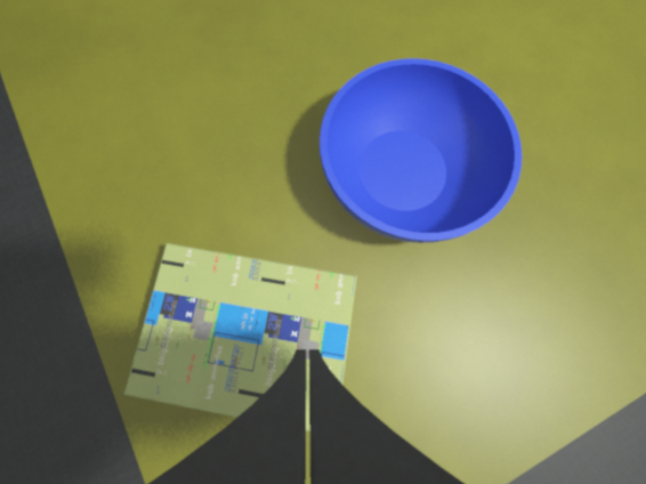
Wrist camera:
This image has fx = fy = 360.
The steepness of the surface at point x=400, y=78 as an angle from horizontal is 77°.
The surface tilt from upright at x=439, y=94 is 26°.
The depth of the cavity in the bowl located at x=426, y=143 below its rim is 1.3 inches.
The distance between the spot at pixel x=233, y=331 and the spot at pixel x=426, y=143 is 5.9 inches.
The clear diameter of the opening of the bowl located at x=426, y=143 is 3.6 inches.
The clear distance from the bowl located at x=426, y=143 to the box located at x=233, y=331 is 0.9 inches.
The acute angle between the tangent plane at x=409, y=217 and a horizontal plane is 35°.
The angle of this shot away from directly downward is 13°.
